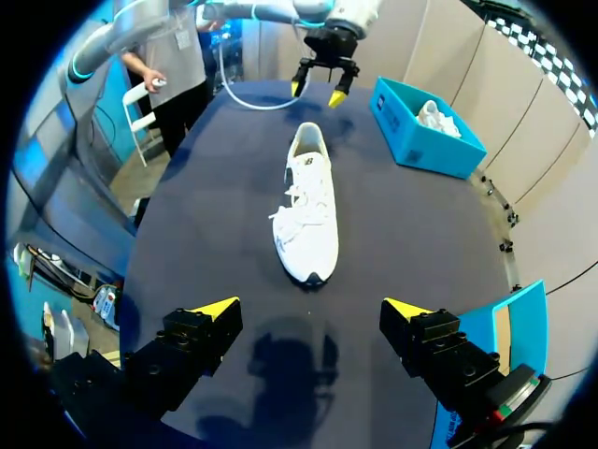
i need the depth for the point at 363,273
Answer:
Approximately 34 cm.
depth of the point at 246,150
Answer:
Approximately 46 cm.
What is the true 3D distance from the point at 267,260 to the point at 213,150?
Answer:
Approximately 35 cm.
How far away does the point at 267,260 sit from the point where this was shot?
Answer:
Approximately 33 cm.
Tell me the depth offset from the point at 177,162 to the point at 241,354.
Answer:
Approximately -18 cm.
